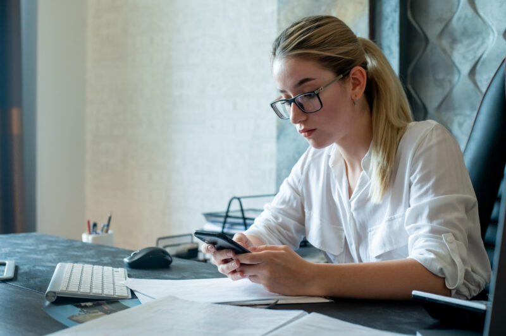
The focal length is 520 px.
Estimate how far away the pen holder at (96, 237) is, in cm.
180.5
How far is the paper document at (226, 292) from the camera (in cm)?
98.5
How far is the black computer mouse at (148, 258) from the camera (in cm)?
124.2
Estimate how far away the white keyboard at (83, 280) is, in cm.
101.4
